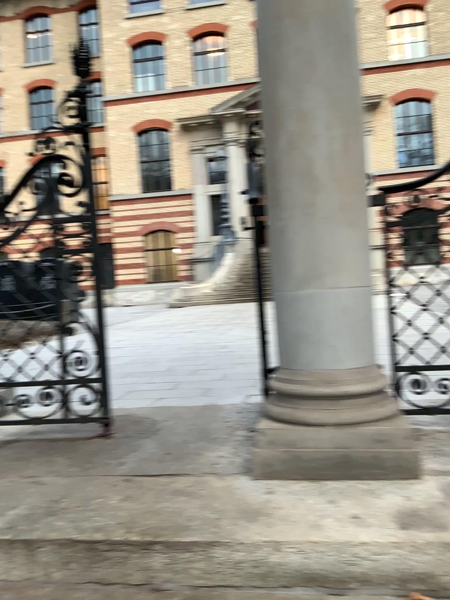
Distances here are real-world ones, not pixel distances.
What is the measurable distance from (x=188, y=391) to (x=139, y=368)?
3.13ft

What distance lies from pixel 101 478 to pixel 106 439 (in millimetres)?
555

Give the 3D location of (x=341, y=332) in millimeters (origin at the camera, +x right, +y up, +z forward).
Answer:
(421, -118, 1969)

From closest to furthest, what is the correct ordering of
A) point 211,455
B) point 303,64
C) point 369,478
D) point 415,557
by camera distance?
point 415,557 → point 369,478 → point 303,64 → point 211,455

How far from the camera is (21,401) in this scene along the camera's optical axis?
9.19 ft

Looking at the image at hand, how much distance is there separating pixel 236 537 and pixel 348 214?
1149 millimetres

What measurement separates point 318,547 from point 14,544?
89 cm

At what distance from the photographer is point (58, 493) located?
6.28 ft

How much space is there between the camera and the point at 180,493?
6.02ft

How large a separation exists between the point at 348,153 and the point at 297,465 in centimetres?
113

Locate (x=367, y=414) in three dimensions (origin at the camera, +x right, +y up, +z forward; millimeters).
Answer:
(501, -403, 1924)

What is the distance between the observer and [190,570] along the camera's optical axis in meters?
1.51

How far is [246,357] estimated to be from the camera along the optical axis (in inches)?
185

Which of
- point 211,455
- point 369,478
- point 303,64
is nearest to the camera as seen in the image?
point 369,478

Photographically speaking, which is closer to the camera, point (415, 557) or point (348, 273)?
point (415, 557)

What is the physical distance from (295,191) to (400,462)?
3.32ft

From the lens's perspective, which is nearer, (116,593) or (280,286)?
(116,593)

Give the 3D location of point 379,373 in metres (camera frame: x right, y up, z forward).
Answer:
(0.57, -0.27, 1.99)

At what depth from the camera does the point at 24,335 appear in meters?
2.80

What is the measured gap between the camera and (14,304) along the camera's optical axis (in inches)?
111

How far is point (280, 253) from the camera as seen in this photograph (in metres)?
2.02

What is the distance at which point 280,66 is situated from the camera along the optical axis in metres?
1.97

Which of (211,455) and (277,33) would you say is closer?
(277,33)
